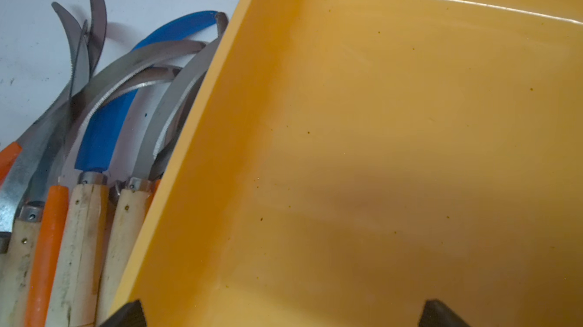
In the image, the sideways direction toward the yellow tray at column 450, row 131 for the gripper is right.
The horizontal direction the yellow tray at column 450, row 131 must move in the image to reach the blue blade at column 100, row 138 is left.
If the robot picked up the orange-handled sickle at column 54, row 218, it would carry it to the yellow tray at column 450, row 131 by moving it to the right in the frame.
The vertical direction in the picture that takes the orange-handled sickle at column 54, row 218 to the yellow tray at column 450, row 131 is up.
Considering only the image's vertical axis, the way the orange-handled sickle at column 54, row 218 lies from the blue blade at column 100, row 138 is down.
